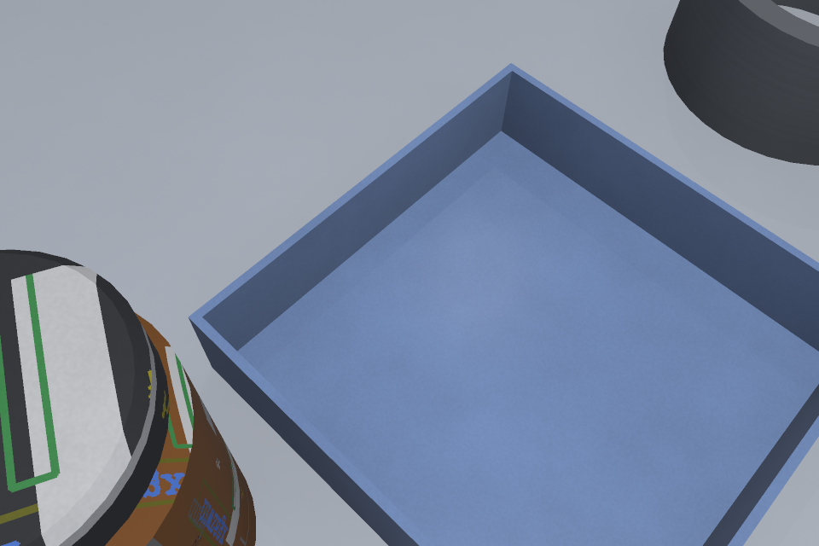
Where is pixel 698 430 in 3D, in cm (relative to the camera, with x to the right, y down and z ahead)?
(8.1, 4.4, 21.2)

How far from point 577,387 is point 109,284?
0.455 ft

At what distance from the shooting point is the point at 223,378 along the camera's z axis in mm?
220

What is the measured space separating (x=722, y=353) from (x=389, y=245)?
0.106m

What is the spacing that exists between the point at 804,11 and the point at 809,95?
0.295 ft

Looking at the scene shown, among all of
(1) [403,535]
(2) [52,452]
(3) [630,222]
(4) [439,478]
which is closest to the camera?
(2) [52,452]

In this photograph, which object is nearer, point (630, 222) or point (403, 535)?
point (403, 535)

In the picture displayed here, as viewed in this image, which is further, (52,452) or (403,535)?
(403,535)

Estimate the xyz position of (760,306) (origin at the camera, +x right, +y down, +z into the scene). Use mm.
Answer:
(107, 10, 232)

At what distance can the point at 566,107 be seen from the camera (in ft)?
0.778

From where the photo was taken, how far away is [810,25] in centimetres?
23.4

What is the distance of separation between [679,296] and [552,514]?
81mm

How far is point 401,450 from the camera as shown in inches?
8.17

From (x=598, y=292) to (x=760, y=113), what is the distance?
8.8cm

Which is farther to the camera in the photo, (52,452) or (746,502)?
(746,502)

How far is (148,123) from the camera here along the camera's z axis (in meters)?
0.271

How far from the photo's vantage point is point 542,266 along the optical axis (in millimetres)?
239

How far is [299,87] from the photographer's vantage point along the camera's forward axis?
0.282m

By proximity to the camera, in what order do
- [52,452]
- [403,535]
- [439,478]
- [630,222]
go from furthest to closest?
[630,222]
[439,478]
[403,535]
[52,452]

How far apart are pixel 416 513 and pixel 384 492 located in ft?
0.033

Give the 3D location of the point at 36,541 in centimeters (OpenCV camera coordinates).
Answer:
(-5.0, 3.6, 10.2)

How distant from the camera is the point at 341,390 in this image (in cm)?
21.6

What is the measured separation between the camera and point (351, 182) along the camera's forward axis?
0.259 meters
